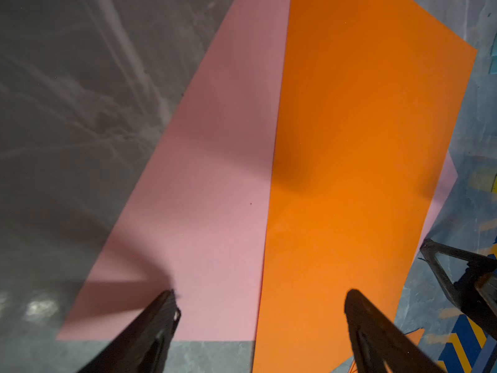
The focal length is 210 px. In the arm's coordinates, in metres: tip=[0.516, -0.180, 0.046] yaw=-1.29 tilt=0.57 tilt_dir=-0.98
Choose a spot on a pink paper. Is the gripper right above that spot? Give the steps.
Pink paper: at (186, 240)
Going straight down, the gripper lands at: (239, 269)
Gap right in the image: about -0.025 m
Gap up in the image: about 0.025 m
Image right, in the arm's axes = (cos(yaw), sin(yaw)) = (cos(-1.29), sin(-1.29)) = (0.277, -0.961)
Image up, in the arm's axes = (-sin(yaw), cos(yaw)) = (0.961, 0.277)
Move = gap right * image right + gap up * image up = -0.025 * (0.277, -0.961) + 0.025 * (0.961, 0.277) = (0.017, 0.031) m
Target = tip + move = (0.516, -0.180) + (0.017, 0.031) = (0.533, -0.149) m
Distance to move = sqrt(0.017^2 + 0.031^2) = 0.035 m
Lined up (within 0.02 m)? 0.035 >= 0.02, so no
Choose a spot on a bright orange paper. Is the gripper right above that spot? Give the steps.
Bright orange paper: at (377, 69)
Going straight down, the gripper lands at: (239, 269)
Gap right in the image: about 0.095 m
Gap up in the image: about 0.101 m
Image right, in the arm's axes = (cos(yaw), sin(yaw)) = (cos(-1.29), sin(-1.29)) = (0.277, -0.961)
Image up, in the arm's axes = (-sin(yaw), cos(yaw)) = (0.961, 0.277)
Move = gap right * image right + gap up * image up = 0.095 * (0.277, -0.961) + 0.101 * (0.961, 0.277) = (0.123, -0.063) m
Target = tip + move = (0.516, -0.180) + (0.123, -0.063) = (0.639, -0.243) m
Distance to move = sqrt(0.123^2 + (-0.063)^2) = 0.138 m
Lined up (within 0.02 m)? 0.138 >= 0.02, so no
